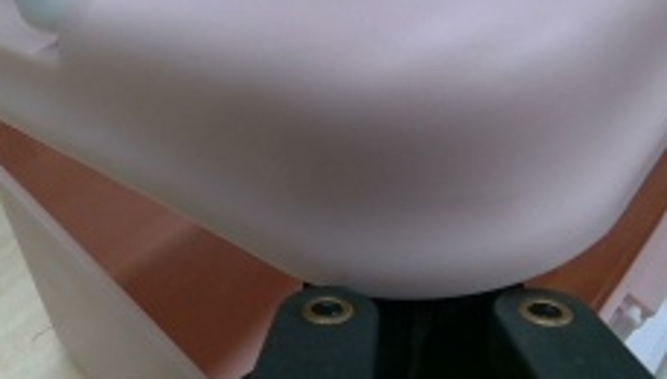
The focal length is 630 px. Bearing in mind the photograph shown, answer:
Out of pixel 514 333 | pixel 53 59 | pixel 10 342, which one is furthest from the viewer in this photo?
pixel 10 342

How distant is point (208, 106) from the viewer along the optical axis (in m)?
0.081

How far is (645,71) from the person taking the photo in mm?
87

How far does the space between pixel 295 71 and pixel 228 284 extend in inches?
8.58

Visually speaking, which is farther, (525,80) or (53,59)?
(53,59)

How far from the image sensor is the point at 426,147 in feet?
0.236

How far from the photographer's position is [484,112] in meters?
0.072

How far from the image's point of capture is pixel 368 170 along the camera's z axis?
7.4 cm

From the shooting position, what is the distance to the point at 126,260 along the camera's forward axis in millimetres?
275

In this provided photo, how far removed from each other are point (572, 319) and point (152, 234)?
0.778ft

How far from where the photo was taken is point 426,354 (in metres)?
0.083

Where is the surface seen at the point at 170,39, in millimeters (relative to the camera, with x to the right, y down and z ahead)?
(-21, -20, 83)

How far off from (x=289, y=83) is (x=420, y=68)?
15 mm

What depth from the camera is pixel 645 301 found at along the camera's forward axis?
0.171 m

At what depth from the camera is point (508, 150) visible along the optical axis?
7.4 centimetres

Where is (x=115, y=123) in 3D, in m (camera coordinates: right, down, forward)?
(-0.032, -0.010, 0.094)

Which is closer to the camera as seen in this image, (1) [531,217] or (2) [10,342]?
(1) [531,217]

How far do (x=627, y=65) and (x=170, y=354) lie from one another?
92mm

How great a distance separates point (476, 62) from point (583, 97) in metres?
0.016

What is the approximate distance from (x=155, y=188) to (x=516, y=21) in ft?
0.183

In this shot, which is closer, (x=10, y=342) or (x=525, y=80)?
(x=525, y=80)

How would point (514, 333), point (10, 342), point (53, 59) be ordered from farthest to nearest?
1. point (10, 342)
2. point (53, 59)
3. point (514, 333)

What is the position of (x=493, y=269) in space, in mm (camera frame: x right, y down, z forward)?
(20, 10, 78)
